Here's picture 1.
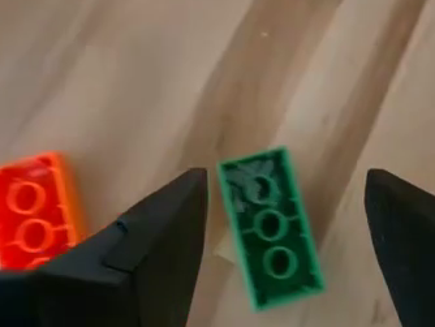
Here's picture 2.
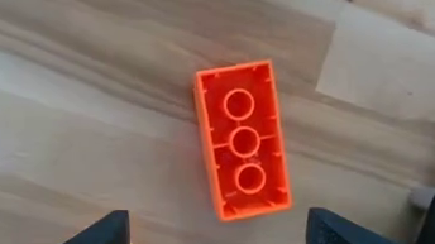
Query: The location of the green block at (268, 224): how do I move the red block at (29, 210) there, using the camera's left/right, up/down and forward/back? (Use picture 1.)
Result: 10.1 centimetres to the right / 0.9 centimetres down / 1.3 centimetres forward.
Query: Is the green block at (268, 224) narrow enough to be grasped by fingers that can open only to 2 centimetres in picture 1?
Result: No.
